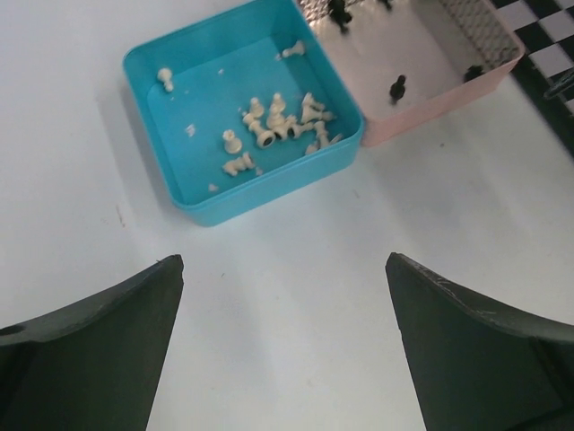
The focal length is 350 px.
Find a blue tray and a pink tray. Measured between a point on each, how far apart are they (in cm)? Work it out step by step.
Blue tray: pixel (221, 60), depth ≈ 39.6 cm
Pink tray: pixel (427, 40), depth ≈ 39.1 cm
Difference across the image ≈ 23.3 cm
Depth difference = 39.6 − 39.1 = 0.5 cm
Straight-line distance = √(difference across the image² + depth difference²) = √(23.3² + 0.5²) = 23.3 cm
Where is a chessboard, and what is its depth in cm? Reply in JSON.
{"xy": [543, 22], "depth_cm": 37.5}
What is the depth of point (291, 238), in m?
0.340
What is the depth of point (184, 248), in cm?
34.2
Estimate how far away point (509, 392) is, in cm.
6.8
